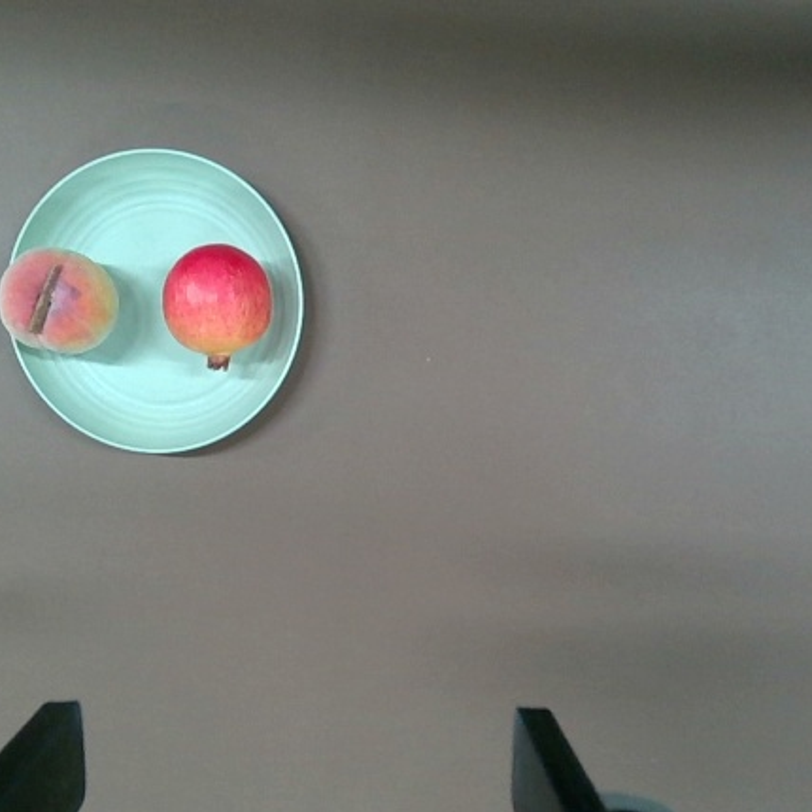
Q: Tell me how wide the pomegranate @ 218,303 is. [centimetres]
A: 8.0 centimetres.
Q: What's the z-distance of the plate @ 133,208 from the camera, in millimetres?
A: 567 millimetres.
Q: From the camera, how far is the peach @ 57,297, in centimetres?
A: 51.3 centimetres.
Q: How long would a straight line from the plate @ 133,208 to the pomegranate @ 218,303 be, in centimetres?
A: 13.5 centimetres.
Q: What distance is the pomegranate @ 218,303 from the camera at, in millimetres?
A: 502 millimetres.
